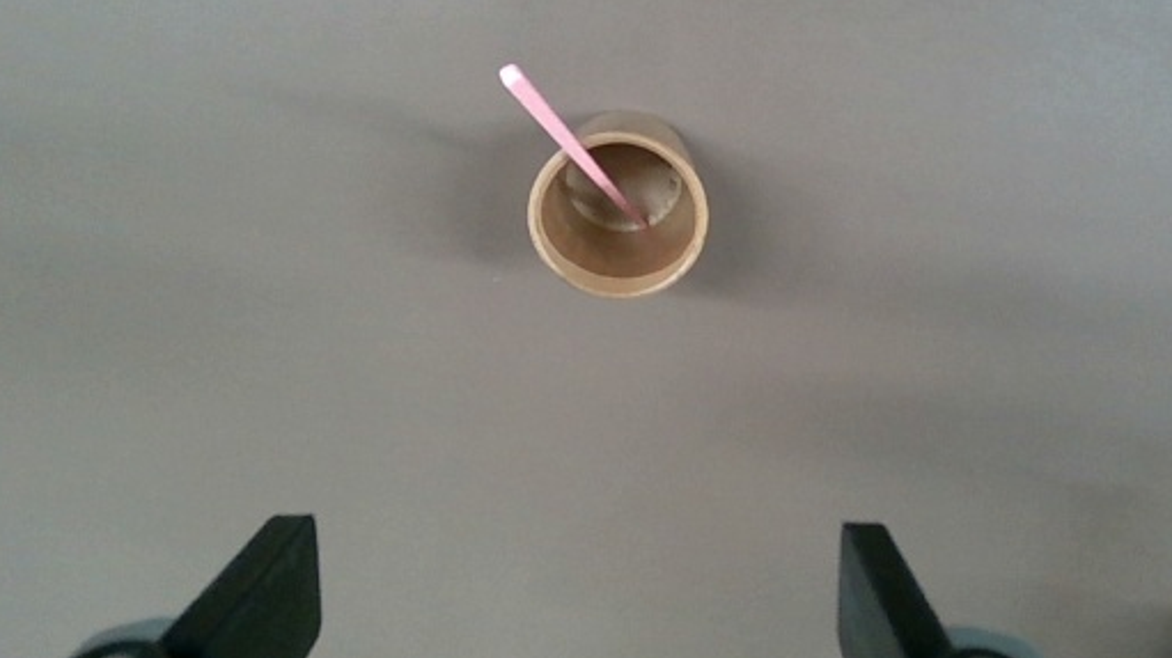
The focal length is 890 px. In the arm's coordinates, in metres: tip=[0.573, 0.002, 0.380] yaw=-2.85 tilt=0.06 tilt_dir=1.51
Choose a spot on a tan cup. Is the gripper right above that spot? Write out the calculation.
Tan cup: pixel (590, 244)
Spot straight below the gripper: (633, 216)
Gap right in the picture ≈ -0.023 m
Gap up in the picture ≈ -0.009 m
Picture right, in the arm's axes = (cos(yaw), sin(yaw)) = (cos(-2.85), sin(-2.85)) = (-0.958, -0.287)
Picture up, in the arm's axes = (-sin(yaw), cos(yaw)) = (0.287, -0.958)
Move = gap right · picture right + gap up · picture up = -0.023 · (-0.958, -0.287) + (-0.009) · (0.287, -0.958) = (0.019, 0.015) m
Target = tip + move = (0.573, 0.002) + (0.019, 0.015) = (0.592, 0.017) m
Length of the move = √(0.019² + 0.015²) = 0.024 m
Lined up (within 0.02 m)? 0.024 ≥ 0.02, so no
